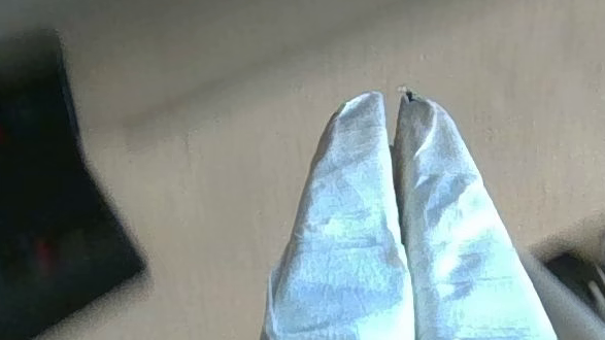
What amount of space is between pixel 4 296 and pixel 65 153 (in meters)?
0.110

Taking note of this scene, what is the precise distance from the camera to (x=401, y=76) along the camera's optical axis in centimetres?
37.0

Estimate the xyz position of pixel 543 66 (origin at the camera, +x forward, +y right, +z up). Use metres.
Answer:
(0.352, 0.131, 0.056)

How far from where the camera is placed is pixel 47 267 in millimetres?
438

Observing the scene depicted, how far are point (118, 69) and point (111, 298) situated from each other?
148 mm

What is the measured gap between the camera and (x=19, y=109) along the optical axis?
0.419 metres

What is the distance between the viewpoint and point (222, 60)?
39.0cm

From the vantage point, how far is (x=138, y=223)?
0.421 meters

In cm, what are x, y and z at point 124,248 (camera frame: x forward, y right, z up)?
(42.6, -11.3, -5.0)

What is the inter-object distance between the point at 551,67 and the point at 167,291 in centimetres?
26.7

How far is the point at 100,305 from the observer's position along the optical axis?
1.432ft

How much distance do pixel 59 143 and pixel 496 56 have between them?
0.886 feet

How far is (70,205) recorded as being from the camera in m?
0.427

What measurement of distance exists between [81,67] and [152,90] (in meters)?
0.046

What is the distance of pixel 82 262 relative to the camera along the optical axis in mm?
434

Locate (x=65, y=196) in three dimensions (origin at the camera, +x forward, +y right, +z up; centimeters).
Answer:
(42.7, -15.1, -1.7)

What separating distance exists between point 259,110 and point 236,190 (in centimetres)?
5.1

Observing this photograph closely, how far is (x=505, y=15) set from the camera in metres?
0.352
